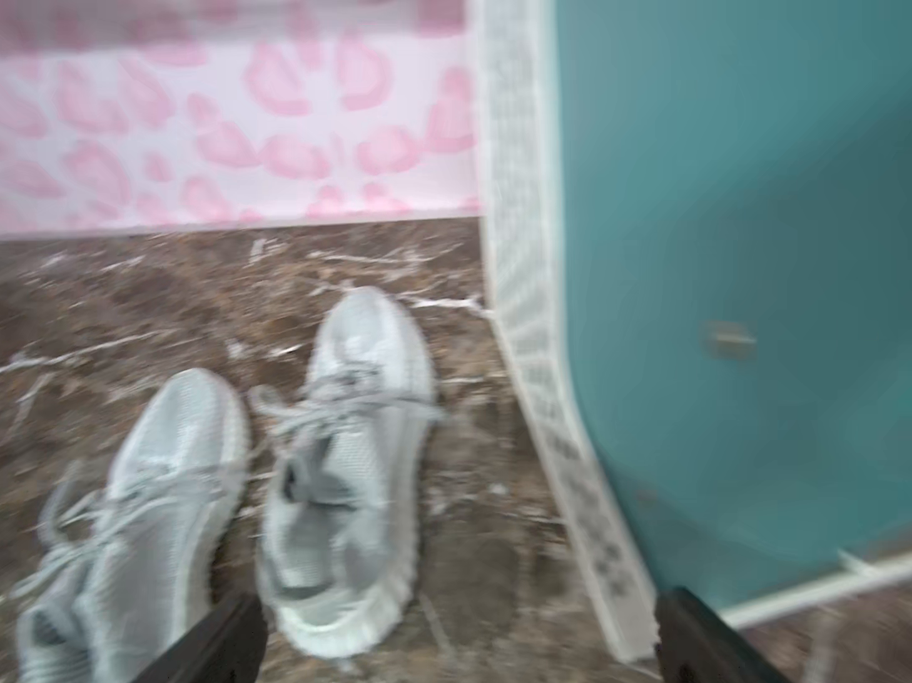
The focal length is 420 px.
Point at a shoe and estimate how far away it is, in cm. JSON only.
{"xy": [338, 524], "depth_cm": 23.6}
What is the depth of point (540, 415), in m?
0.303
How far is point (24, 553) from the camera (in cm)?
30.7
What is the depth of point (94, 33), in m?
0.405
